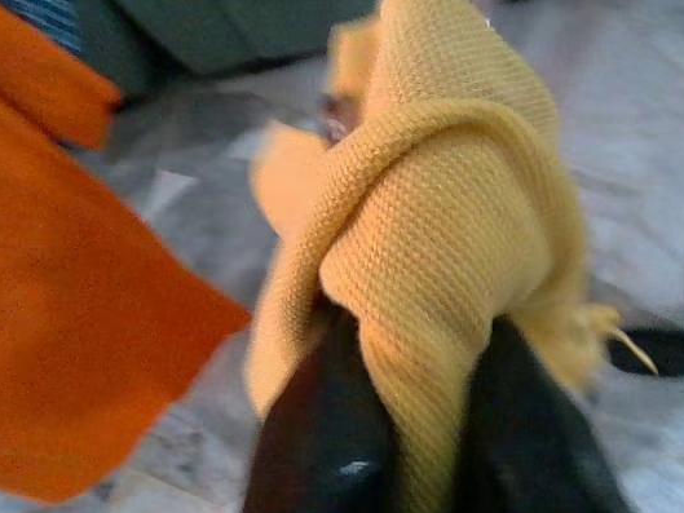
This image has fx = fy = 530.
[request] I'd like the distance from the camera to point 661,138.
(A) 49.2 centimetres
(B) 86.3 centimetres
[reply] (B)
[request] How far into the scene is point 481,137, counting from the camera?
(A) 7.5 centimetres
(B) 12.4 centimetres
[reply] (A)
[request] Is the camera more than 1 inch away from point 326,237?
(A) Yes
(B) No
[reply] (A)
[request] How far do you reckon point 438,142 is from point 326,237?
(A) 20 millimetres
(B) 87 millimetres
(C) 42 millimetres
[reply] (A)
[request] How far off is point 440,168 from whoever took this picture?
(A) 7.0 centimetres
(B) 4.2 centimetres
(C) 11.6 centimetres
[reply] (A)
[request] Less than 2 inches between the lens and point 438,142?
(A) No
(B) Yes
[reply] (A)
